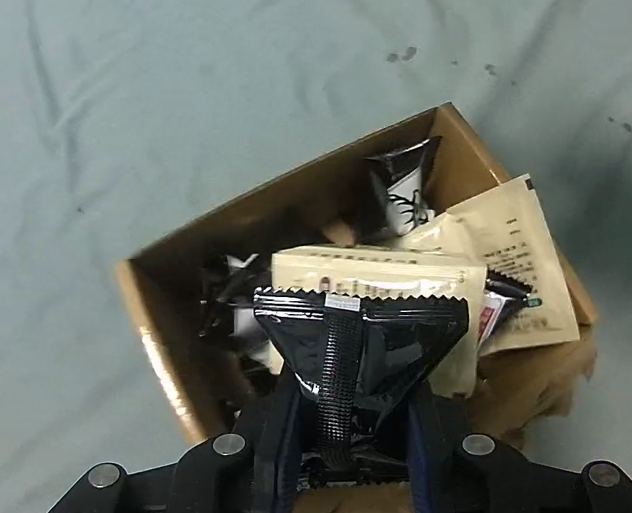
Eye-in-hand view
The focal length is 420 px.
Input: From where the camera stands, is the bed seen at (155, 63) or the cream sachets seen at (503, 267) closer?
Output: The bed seen at (155, 63) and the cream sachets seen at (503, 267) differ in depth, and the closer of them is the cream sachets.
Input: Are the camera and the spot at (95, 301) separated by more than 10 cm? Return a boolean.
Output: True
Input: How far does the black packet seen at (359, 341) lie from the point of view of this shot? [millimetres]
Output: From where the picture was taken, the black packet seen at (359, 341) is about 98 mm away.
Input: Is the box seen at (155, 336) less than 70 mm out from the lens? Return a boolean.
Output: False
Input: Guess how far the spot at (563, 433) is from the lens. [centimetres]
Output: From where the picture was taken, the spot at (563, 433) is about 20.3 cm away.
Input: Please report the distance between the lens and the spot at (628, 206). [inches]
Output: The spot at (628, 206) appears at a camera distance of 9.3 in.
